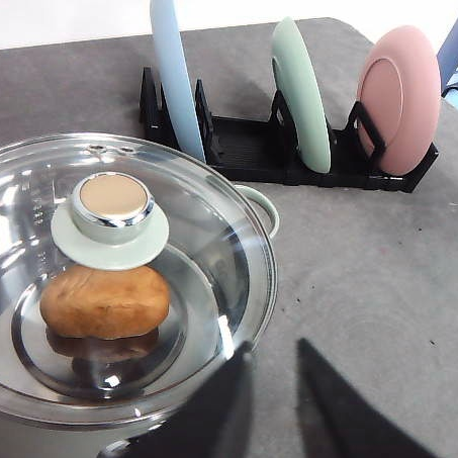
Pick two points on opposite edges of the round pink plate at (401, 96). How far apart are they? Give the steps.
Physical size ~ 19.4 cm
Opposite edges: (399, 27), (399, 175)
Size in the image = 175 - 27 = 148 px
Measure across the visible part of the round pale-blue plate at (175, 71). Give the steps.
Physical size ~ 3.0 cm
Opposite edges: (161, 84), (190, 79)
Size in the image = sqrt((190 - 161)**2 + (84 - 79)**2) = 29 px
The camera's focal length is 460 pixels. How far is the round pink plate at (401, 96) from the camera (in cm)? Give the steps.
Distance = focal length * physical size / size in the image = 460 * 19.4 / 148 = 60.3 cm
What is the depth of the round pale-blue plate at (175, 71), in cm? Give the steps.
Distance = focal length * physical size / size in the image = 460 * 3.0 / 29 = 47.6 cm
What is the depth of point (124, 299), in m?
0.35
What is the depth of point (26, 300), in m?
0.39
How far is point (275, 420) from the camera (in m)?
0.43
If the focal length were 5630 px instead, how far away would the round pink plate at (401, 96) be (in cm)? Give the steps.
Distance = focal length * physical size / size in the image = 5630 * 19.4 / 148 = 738.0 cm
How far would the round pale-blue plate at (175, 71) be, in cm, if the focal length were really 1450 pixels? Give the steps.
Distance = focal length * physical size / size in the image = 1450 * 3.0 / 29 = 150.0 cm
